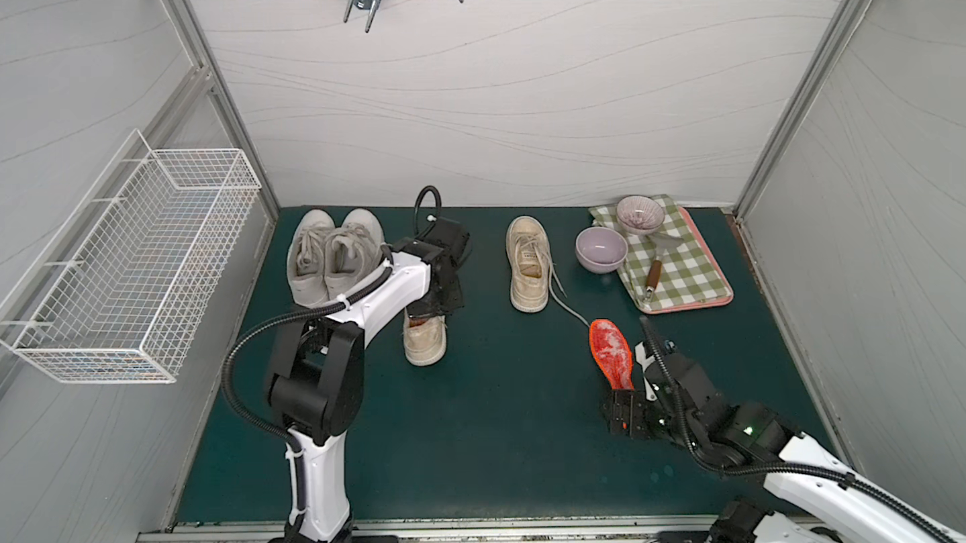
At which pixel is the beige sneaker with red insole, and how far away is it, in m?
(527, 237), 1.079 m
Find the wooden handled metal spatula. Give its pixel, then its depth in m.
(663, 244), 1.136 m
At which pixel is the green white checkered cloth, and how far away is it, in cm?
(677, 278), 109.6 cm
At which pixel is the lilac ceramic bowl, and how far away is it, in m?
(599, 249), 1.125 m
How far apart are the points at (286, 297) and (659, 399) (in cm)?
76.3
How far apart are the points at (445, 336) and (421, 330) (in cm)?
8.6
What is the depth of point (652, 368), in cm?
64.6
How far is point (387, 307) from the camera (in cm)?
60.8
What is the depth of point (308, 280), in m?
0.97
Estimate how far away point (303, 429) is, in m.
0.56
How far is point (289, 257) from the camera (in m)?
1.02
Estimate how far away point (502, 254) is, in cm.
114.1
